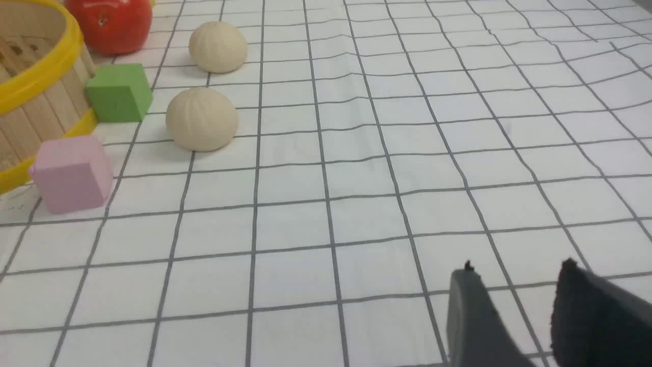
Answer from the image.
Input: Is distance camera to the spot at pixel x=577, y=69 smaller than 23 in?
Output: yes
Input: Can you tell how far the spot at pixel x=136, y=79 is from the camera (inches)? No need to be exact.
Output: 15 in
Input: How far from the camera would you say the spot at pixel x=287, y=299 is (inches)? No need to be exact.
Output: 10 in
